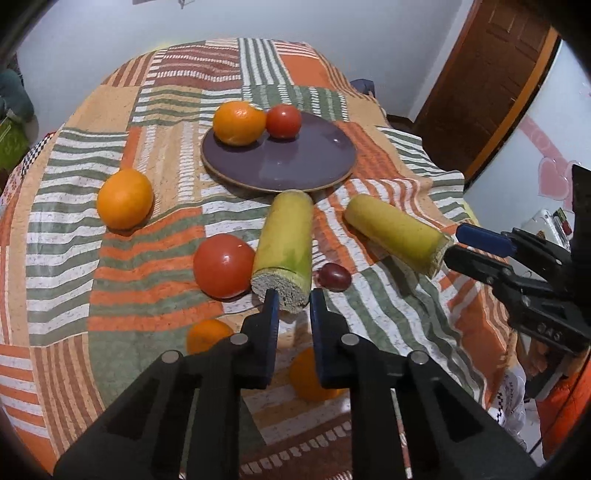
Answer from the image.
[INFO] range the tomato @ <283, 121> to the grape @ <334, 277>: 8.1 inches
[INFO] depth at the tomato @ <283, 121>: 10.4 inches
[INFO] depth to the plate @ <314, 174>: 9.9 inches
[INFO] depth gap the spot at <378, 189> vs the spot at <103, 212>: 3.5 inches
